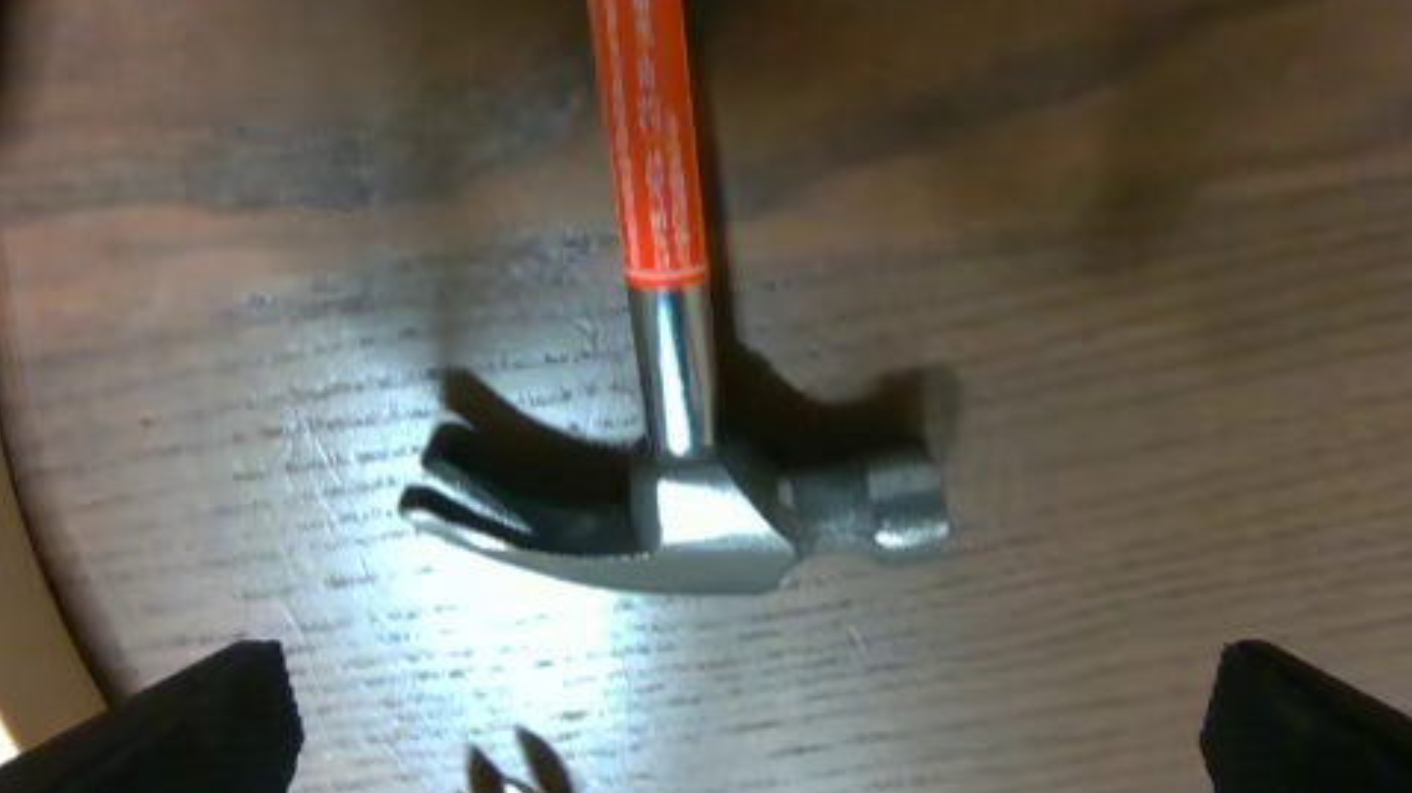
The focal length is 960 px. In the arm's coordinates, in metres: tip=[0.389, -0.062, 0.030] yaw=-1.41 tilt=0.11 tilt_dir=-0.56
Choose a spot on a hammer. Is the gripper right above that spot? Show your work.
Hammer: at (723, 520)
Going straight down, the gripper lands at: (727, 568)
Gap right in the image ~ -0.001 m
Gap up in the image ~ 0.008 m
Image right, in the arm's axes = (cos(yaw), sin(yaw)) = (cos(-1.41), sin(-1.41)) = (0.160, -0.987)
Image up, in the arm's axes = (-sin(yaw), cos(yaw)) = (0.987, 0.160)
Move = gap right * image right + gap up * image up = -0.001 * (0.160, -0.987) + 0.008 * (0.987, 0.160) = (0.008, 0.002) m
Goal = tip + move = (0.389, -0.062) + (0.008, 0.002) = (0.397, -0.060) m
Distance to move = sqrt(0.008**2 + 0.002**2) = 0.008 m
Lined up (within 0.02 m)? 0.008 < 0.02, so yes
